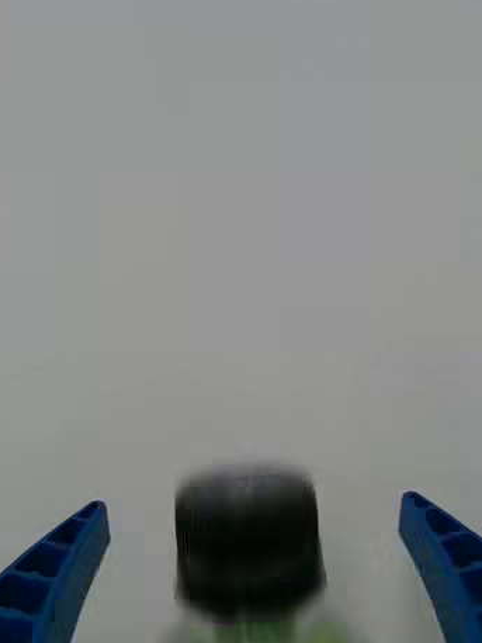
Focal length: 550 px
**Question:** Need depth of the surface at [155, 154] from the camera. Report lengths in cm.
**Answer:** 20.7 cm.

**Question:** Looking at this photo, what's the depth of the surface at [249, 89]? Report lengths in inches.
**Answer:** 7.8 in.

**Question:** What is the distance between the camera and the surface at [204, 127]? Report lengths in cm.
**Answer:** 20.0 cm.

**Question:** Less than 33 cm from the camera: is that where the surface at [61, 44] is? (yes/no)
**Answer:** Yes.

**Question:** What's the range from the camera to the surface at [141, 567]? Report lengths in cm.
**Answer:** 22.3 cm.

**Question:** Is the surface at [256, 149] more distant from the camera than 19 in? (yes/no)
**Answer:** No.

